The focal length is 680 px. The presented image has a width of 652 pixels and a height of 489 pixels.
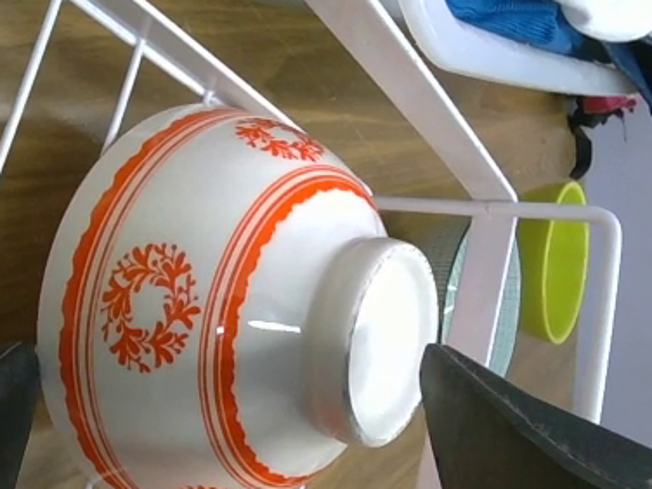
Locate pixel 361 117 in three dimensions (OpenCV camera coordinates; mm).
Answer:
(17, -65, 353)

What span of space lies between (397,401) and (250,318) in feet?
0.154

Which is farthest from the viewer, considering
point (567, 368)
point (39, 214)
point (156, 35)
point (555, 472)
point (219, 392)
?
point (567, 368)

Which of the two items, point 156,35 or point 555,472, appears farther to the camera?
point 156,35

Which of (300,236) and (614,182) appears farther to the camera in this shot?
(614,182)

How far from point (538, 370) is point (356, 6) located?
585 millimetres

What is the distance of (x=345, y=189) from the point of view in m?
0.167

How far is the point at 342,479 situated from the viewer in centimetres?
36.4

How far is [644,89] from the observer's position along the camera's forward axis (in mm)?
346

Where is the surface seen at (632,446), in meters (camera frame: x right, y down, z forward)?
(0.040, 0.026, 0.092)

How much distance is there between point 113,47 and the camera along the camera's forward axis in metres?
0.217

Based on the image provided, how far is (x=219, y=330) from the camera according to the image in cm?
13.8

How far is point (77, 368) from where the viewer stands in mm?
143

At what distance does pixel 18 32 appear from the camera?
188 millimetres

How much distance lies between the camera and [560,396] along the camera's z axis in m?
0.746

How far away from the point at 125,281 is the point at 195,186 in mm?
25

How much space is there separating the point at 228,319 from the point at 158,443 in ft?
0.108

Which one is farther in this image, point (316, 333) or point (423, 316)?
point (423, 316)

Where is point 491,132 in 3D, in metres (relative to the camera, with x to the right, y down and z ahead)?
(0.119, -0.081, 0.510)

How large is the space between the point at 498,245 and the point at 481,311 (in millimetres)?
21

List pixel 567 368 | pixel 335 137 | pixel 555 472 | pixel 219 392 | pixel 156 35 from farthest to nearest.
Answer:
pixel 567 368 > pixel 335 137 > pixel 156 35 > pixel 219 392 > pixel 555 472

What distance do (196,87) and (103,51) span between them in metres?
0.048

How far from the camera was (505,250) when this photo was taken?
0.709ft
